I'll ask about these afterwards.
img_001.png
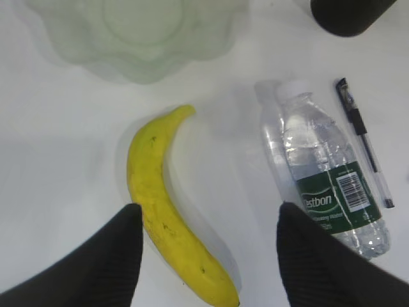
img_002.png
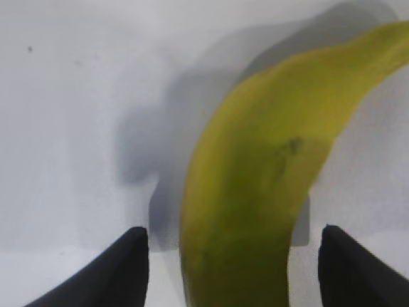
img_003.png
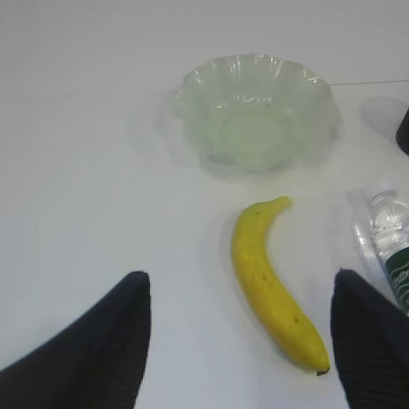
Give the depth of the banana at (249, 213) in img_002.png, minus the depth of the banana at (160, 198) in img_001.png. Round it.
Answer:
-19 centimeters
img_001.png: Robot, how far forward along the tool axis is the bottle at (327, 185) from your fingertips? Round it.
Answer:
15 centimeters
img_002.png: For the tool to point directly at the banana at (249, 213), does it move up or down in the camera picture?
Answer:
Up
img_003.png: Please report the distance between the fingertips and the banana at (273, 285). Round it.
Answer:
29 centimeters
